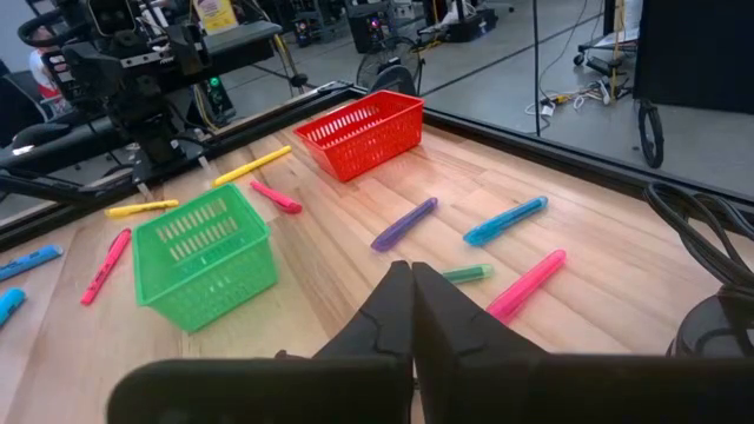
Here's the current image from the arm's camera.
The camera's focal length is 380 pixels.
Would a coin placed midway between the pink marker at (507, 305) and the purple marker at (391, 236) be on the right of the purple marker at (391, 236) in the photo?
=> yes
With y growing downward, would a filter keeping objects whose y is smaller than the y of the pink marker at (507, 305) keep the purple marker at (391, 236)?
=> yes
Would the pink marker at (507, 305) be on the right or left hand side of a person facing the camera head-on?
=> left
